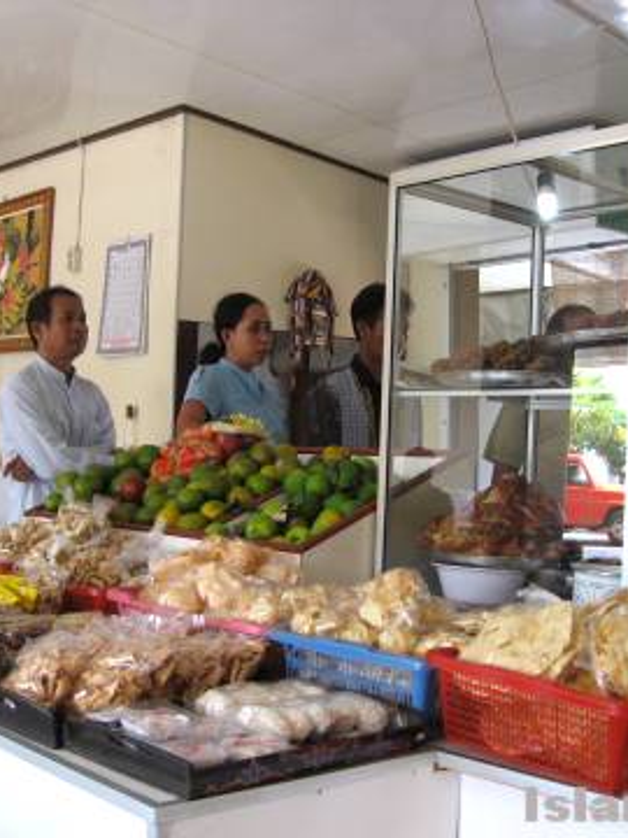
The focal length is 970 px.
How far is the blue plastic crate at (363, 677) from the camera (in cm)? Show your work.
Edges: (269, 639), (435, 691)
Actual size ≈ 25.2 cm
Apparent size = √((435 - 269)² + (691 - 639)²) = 174 px
Depth = focal length × actual size / apparent size = 970 × 25.2 / 174 = 140.5 cm
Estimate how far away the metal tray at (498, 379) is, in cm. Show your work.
Edges: (433, 380), (569, 381)
Actual size ≈ 31.4 cm
Apparent size = √((569 - 433)² + (381 - 380)²) = 136 px
Depth = focal length × actual size / apparent size = 970 × 31.4 / 136 = 224.0 cm
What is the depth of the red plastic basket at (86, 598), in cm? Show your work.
Edges: (63, 598), (108, 601)
Actual size ≈ 8.9 cm
Apparent size = √((108 - 63)² + (601 - 598)²) = 45 px
Depth = focal length × actual size / apparent size = 970 × 8.9 / 45 = 191.8 cm
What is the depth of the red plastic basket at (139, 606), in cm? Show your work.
Edges: (107, 601), (266, 627)
Actual size ≈ 28.5 cm
Apparent size = √((266 - 107)² + (627 - 601)²) = 161 px
Depth = focal length × actual size / apparent size = 970 × 28.5 / 161 = 171.7 cm
